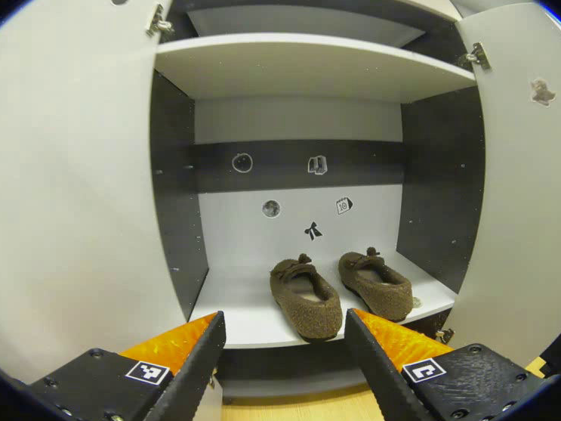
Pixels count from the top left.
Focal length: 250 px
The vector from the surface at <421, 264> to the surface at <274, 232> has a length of 35 centimeters.
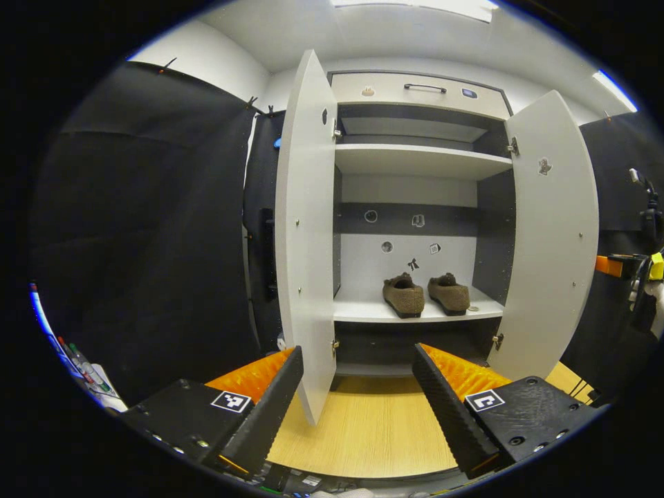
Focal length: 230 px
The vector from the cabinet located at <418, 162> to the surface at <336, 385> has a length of 78 centimeters.
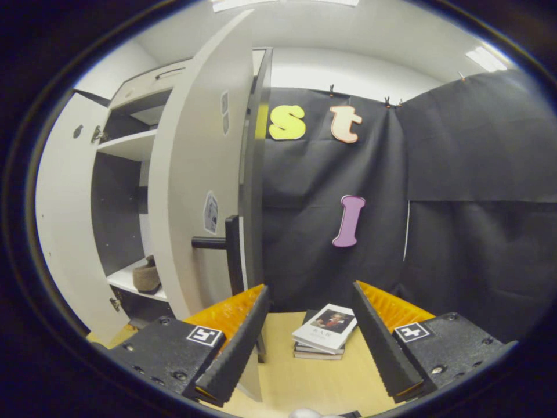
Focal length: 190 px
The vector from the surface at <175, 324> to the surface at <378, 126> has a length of 120 centimeters.
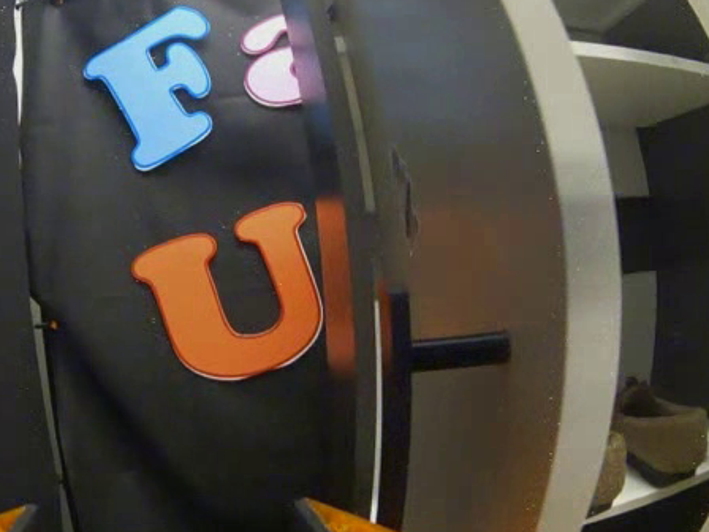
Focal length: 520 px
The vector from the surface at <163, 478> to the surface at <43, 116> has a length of 81 centimeters.
